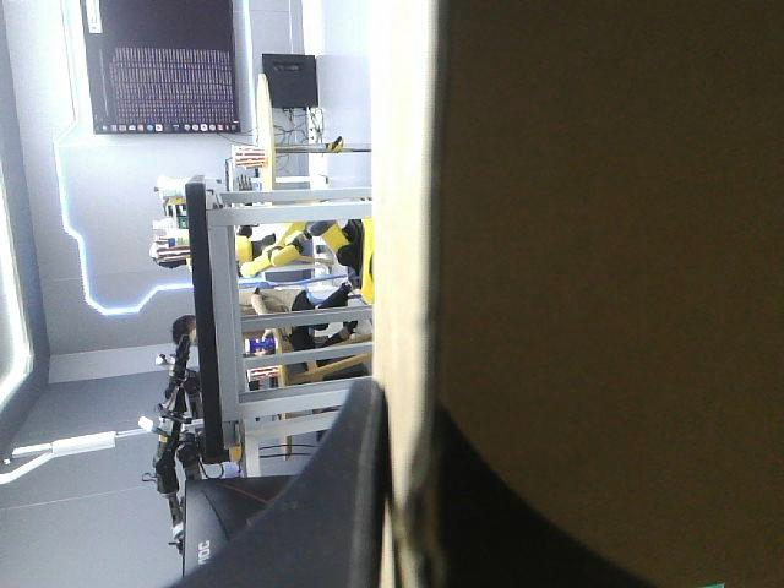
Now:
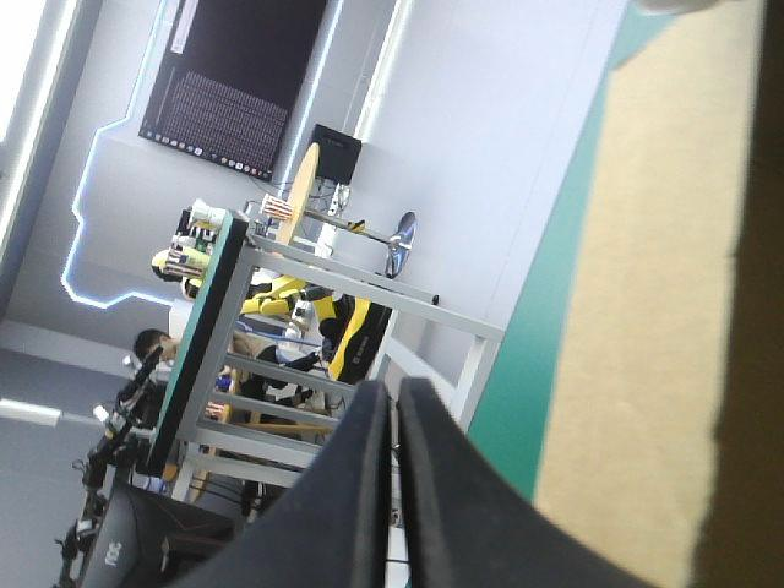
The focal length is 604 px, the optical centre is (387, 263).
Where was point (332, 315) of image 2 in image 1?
[345, 242]
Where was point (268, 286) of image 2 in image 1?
[272, 237]
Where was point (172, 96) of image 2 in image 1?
[110, 81]
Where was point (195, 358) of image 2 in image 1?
[207, 342]
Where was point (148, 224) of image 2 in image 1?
[145, 217]
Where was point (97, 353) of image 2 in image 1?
[147, 354]
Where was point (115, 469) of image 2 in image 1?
[184, 469]
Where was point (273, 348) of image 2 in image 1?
[303, 294]
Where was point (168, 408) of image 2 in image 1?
[202, 399]
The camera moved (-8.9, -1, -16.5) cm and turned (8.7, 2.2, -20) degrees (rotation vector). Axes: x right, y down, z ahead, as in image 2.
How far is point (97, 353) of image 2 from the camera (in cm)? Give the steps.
Same point in image 1: (147, 354)
Lens distortion: small
Without the rotation = (147, 354) rotated by (-8.7, -2.2, 20) degrees = (80, 354)
Shift in x = 80 - 97 = -17 px
Pixels from centre = 80 - 387 = -307 px
Depth = (focal length · move right - pixels from centre · move ahead) / shift = (604 · (-8.9) - (-307) · (-16.5)) / (-17) = (-5375.6 - 5065.5) / (-17) = -10441.1 / (-17) = 614.2 cm
